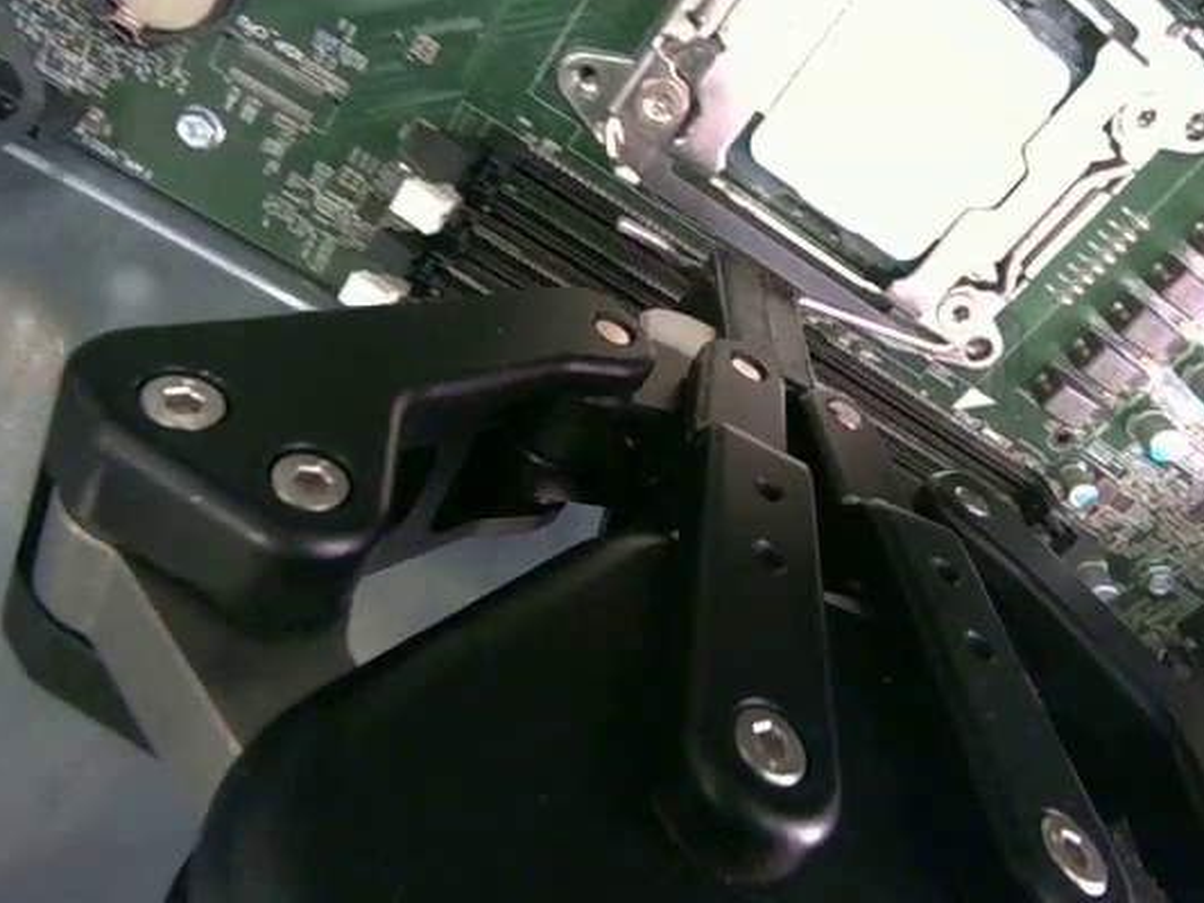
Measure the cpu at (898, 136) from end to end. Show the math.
True span ≈ 4.5 cm
Edge pixels: (835, 221), (1000, 2)
Span in the image = √((1000 − 835)² + (221 − 2)²) = 274 px
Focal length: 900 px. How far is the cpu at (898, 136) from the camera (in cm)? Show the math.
Distance = focal length × true span ÷ span in the image = 900 × 4.5 ÷ 274 = 14.8 cm
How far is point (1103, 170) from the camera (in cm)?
16.2
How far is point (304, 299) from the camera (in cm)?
17.4
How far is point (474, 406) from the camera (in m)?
0.094
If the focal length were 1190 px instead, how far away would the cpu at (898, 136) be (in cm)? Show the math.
Distance = focal length × true span ÷ span in the image = 1190 × 4.5 ÷ 274 = 19.5 cm
